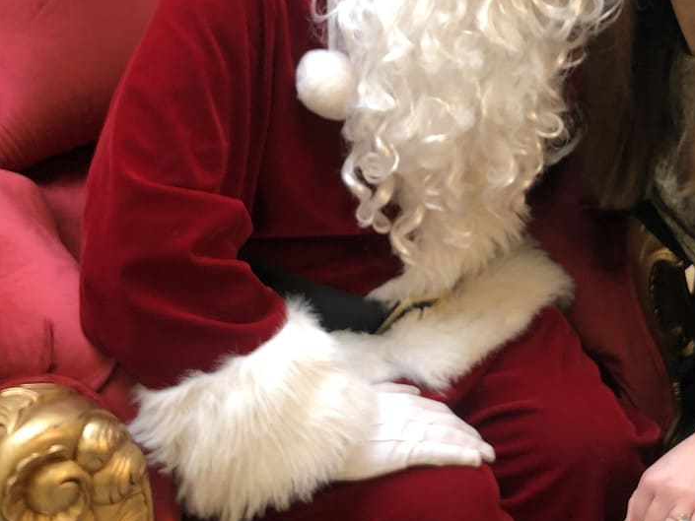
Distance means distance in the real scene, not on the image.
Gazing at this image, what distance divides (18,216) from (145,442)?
345 millimetres

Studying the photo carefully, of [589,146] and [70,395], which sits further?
[589,146]

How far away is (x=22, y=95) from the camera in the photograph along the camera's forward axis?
5.10ft

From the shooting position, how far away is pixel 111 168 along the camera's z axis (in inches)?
49.6

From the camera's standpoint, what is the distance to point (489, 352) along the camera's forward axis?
4.56 ft

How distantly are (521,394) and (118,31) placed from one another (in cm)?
73

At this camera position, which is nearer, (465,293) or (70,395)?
(70,395)

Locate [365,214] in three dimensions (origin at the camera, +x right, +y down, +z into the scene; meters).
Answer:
(0.02, -0.05, 1.35)

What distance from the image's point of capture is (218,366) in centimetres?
122

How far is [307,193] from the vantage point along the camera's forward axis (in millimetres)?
1385

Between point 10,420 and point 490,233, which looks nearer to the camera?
point 10,420

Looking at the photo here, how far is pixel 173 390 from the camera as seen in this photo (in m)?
1.21

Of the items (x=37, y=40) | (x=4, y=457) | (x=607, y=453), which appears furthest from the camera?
(x=37, y=40)

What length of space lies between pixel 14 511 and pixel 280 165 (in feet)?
1.61

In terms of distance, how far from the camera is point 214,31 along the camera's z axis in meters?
1.30

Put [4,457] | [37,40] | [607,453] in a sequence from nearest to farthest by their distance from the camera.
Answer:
[4,457]
[607,453]
[37,40]

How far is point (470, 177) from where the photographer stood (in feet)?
4.56

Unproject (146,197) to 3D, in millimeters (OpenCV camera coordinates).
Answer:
(-201, -65, 1229)

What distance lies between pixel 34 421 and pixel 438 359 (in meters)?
0.47

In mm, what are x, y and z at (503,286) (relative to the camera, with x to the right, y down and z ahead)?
(192, 32, 1429)

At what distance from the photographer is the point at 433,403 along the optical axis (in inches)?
51.8

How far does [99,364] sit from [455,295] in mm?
442

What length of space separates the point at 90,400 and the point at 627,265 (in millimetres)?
723
